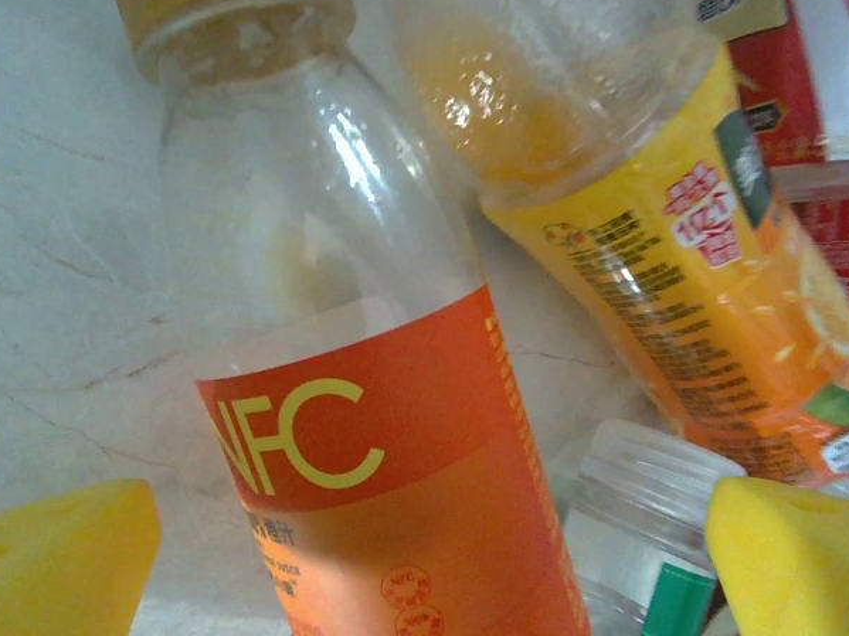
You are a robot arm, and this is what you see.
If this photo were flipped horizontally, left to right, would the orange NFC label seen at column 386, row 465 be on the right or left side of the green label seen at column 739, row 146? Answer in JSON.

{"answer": "right"}

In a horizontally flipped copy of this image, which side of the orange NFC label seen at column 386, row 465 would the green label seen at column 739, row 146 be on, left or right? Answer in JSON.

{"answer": "left"}

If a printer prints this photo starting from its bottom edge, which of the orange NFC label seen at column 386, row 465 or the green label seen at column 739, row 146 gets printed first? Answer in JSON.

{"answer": "the orange NFC label"}

